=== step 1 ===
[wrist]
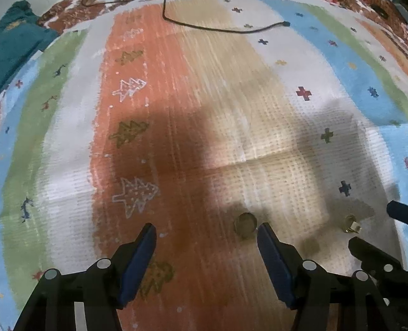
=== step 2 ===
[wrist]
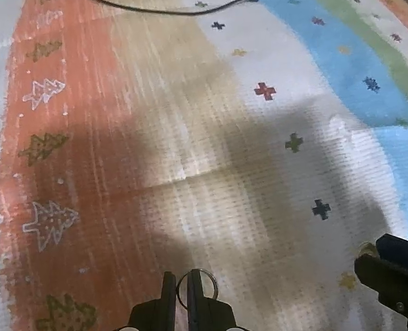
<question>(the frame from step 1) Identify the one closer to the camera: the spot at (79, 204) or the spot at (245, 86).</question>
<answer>spot at (79, 204)</answer>
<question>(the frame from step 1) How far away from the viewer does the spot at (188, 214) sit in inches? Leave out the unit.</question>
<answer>5.9</answer>
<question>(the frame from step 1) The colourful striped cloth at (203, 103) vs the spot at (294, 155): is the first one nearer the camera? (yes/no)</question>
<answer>no</answer>
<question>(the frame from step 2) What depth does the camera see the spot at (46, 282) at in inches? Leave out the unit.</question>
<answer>5.9</answer>
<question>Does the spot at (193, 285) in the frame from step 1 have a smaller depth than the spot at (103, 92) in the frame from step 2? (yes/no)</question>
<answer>yes</answer>
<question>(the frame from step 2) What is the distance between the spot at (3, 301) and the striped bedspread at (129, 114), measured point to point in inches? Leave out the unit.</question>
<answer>6.6</answer>
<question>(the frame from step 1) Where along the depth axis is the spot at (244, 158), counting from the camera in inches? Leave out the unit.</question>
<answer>6.5</answer>
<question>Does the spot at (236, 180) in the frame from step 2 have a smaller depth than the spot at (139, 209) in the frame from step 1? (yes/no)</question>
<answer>no</answer>
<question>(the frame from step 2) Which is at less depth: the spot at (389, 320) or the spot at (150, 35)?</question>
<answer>spot at (389, 320)</answer>
